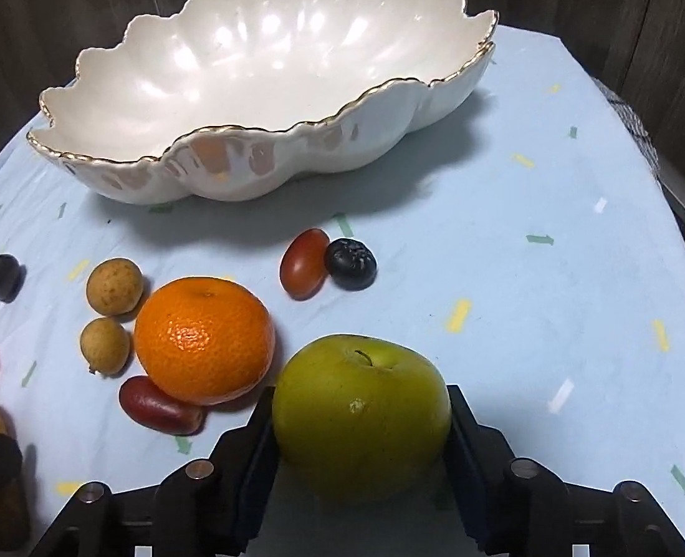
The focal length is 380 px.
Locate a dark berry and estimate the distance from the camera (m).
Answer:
[349, 263], 0.145 m

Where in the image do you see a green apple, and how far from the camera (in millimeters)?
(361,415), 83 millimeters

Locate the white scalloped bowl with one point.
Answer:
(254, 128)

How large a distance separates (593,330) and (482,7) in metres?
0.52

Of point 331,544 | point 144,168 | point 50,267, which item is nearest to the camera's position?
point 331,544

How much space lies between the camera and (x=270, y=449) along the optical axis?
0.09m

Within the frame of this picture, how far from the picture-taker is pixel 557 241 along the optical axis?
157 mm

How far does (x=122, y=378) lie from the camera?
136mm

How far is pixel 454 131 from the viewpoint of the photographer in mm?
209

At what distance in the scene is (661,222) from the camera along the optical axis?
154mm

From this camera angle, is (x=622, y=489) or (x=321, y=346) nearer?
(x=622, y=489)

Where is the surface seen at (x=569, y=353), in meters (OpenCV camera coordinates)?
(0.086, 0.028, 0.126)

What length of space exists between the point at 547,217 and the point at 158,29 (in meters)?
0.33

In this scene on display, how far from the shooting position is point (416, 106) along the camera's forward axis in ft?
0.44

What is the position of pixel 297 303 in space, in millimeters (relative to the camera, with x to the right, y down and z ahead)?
(-18, 10, 151)

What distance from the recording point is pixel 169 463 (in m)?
0.12

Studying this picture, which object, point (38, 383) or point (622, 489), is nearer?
point (622, 489)

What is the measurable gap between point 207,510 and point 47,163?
31.6cm

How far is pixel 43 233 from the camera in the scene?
0.19m

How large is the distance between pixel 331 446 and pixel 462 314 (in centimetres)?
7.9
